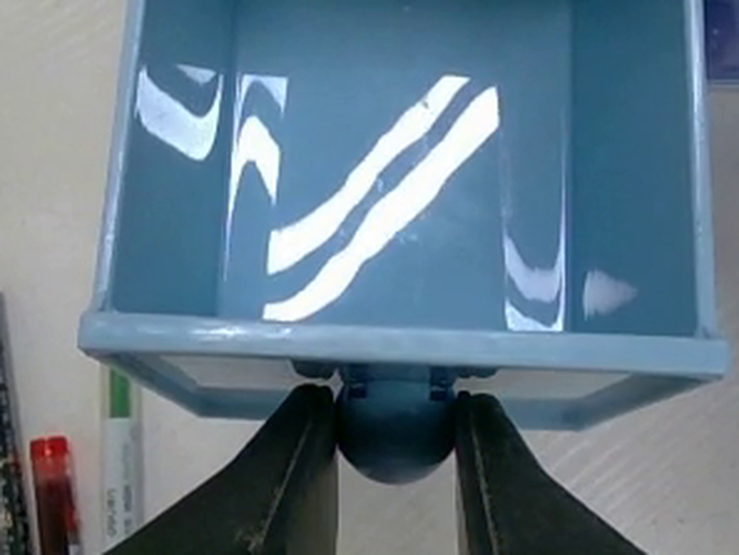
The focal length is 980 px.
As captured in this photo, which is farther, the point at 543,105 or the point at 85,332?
the point at 543,105

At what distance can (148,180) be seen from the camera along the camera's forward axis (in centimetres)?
13.2

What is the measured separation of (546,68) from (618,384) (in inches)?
3.39

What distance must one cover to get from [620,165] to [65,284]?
0.176m

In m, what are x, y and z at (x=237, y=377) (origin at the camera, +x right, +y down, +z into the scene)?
(-0.017, 0.013, 0.127)

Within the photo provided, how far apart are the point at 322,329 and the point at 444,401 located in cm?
3.4

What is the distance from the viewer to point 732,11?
0.250 meters

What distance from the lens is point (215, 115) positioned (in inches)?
6.81

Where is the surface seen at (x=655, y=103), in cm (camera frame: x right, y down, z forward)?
(4.0, -2.4, 13.5)

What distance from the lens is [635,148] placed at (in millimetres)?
143

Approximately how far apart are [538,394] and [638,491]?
5.83 inches

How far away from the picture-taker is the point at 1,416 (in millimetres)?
261

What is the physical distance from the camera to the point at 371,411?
0.448 feet

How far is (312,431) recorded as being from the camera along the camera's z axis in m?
0.125

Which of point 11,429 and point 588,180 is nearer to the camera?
point 588,180

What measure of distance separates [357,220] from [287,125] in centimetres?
2.3

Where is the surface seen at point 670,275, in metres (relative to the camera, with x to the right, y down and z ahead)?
(0.039, 0.000, 0.123)

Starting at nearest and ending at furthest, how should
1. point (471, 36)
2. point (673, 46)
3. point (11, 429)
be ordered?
point (673, 46), point (471, 36), point (11, 429)

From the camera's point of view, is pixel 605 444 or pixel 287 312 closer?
pixel 287 312

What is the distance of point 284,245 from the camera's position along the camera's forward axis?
7.18 inches

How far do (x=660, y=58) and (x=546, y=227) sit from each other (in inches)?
1.93

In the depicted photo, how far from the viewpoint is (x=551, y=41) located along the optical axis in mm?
186

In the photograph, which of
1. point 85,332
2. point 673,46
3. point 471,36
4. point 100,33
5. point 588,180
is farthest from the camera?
point 100,33
